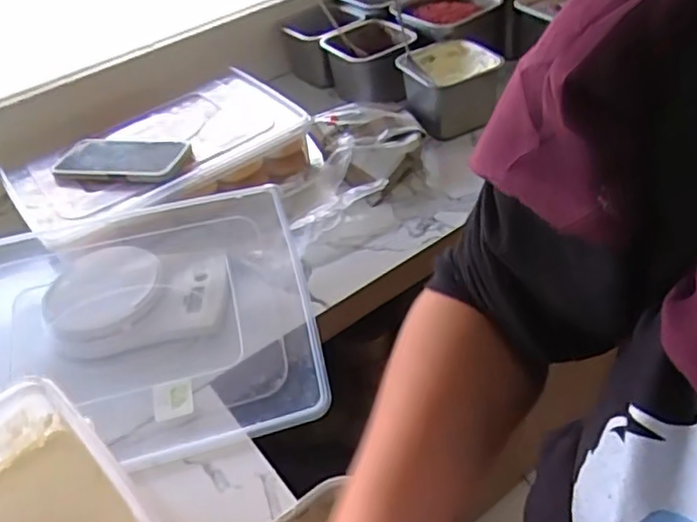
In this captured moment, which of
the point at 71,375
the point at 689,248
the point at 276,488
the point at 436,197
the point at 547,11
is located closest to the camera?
the point at 689,248

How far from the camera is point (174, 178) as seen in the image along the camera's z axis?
736 millimetres

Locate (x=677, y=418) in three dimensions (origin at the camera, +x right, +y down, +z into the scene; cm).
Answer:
(11.0, 5.3, 21.0)

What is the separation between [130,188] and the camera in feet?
2.460

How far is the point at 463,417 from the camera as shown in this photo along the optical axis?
317 millimetres

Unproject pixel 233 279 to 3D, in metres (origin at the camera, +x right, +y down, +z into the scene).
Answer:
(-0.122, 0.020, 0.673)

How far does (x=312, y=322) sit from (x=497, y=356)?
1.071 ft

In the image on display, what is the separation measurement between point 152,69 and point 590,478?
84.8 centimetres

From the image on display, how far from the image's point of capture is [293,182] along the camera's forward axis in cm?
78.7

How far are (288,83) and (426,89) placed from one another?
302 millimetres

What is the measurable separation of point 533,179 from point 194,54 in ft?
2.656

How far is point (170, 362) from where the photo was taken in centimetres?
60.7

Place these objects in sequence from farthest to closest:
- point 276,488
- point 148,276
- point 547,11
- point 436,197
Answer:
point 547,11 > point 436,197 > point 148,276 > point 276,488

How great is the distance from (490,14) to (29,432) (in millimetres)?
745

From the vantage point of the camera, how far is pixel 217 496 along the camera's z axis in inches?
20.35

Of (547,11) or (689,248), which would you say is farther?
(547,11)

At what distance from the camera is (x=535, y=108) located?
23.5 cm

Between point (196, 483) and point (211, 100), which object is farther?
point (211, 100)

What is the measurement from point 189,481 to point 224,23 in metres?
0.670

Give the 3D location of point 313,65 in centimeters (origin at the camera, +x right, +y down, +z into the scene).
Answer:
(-5.3, -29.8, 96.0)

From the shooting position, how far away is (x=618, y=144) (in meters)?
0.207

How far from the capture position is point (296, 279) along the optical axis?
2.270ft
